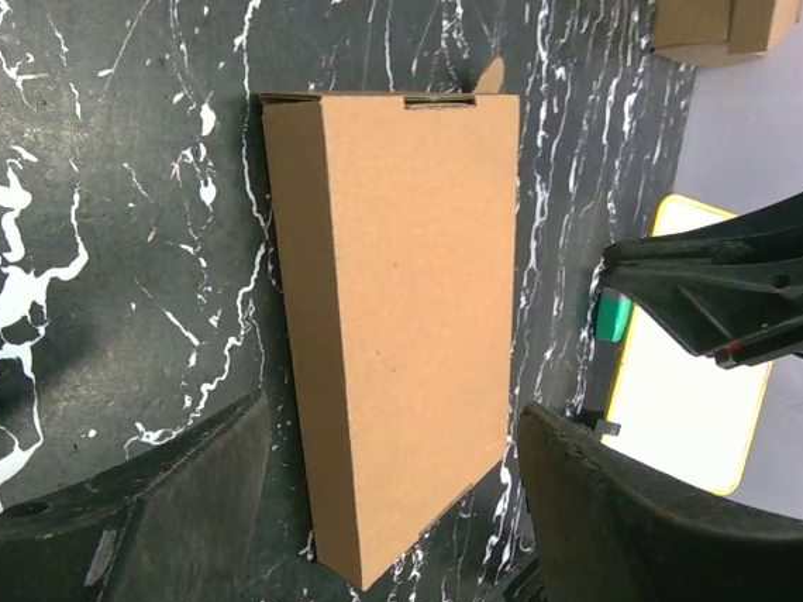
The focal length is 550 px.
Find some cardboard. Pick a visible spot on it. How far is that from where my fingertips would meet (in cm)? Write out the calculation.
Where the fingertips would meet: at (390, 412), depth ≈ 14.9 cm
Cardboard: at (396, 183), depth ≈ 20.0 cm
Forward = object depth - fingertip depth = 20.0 - 14.9 = 5.1 cm
Right of the fingertips ≈ 0.2 cm
Down from the fingertips ≈ -7.6 cm
Total distance = sqrt(forward^2 + right^2 + down^2) = sqrt(5.1^2 + 0.2^2 + (-7.6)^2) = 9.2 cm
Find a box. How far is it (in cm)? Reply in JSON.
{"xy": [696, 31], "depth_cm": 48.0}
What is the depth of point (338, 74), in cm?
21.0
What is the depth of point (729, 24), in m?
0.46
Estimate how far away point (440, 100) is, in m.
0.22
